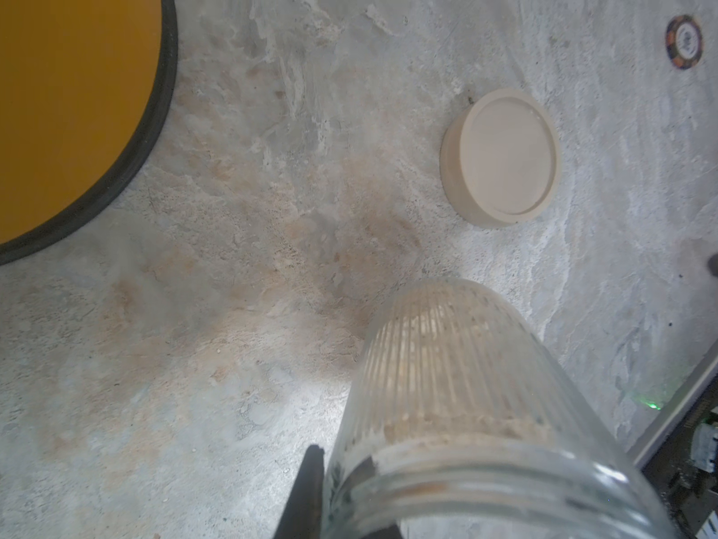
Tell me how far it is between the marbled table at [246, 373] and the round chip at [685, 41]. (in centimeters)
42.7 cm.
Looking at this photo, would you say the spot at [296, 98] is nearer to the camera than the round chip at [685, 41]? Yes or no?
Yes.
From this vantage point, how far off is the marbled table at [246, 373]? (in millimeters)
164 mm.
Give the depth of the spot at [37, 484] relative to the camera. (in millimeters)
132 mm.
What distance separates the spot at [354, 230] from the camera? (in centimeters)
18.5 cm.
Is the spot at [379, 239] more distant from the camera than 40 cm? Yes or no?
No.
